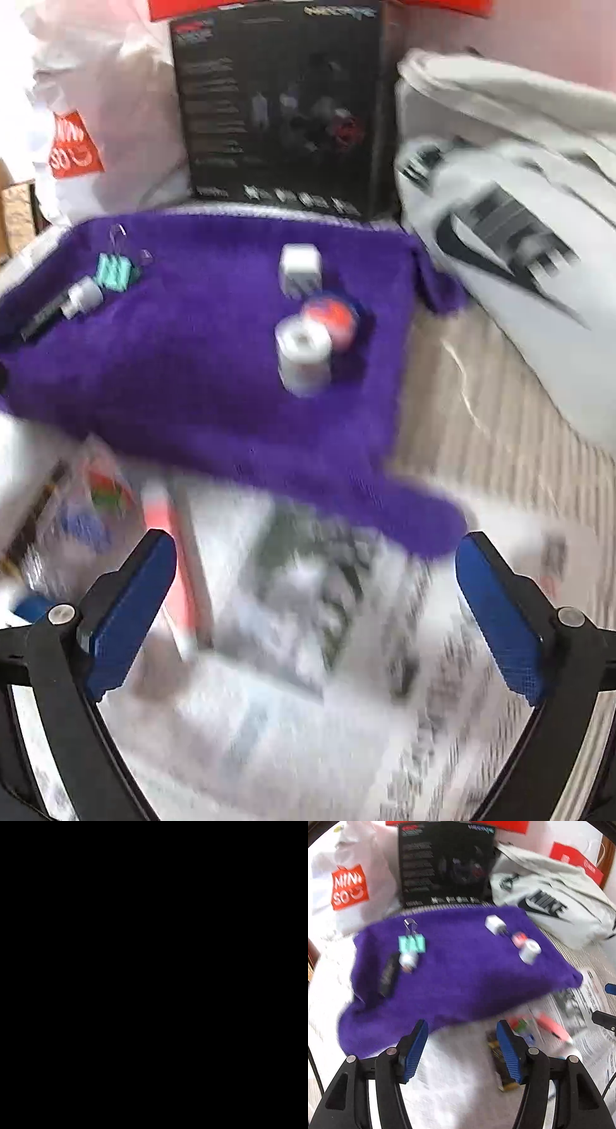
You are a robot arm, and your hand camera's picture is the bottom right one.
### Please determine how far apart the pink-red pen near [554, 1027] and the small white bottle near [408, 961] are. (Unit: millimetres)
approximately 231 millimetres

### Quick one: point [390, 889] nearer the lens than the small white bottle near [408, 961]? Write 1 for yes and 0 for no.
0

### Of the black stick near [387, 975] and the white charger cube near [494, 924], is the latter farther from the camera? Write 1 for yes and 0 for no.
1

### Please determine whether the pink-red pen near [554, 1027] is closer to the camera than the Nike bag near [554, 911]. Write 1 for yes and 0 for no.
1

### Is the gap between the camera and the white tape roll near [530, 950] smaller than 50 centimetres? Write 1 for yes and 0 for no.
1

